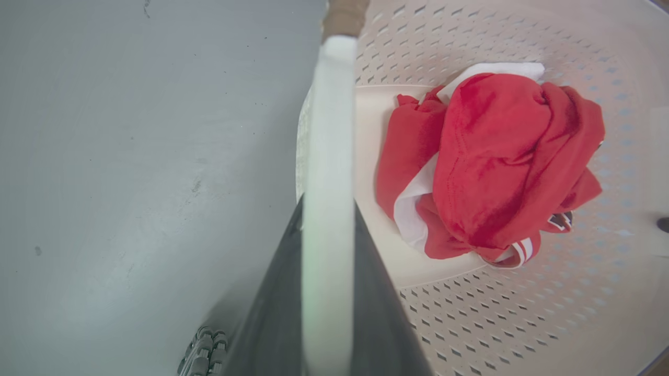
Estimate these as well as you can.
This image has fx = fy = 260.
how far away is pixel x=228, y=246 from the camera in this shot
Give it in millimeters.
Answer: 421mm
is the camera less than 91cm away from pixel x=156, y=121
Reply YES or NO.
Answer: YES
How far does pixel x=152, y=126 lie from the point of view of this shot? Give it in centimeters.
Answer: 38.6cm
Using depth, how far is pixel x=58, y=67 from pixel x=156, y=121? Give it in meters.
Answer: 0.164m
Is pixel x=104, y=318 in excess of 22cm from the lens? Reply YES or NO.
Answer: YES
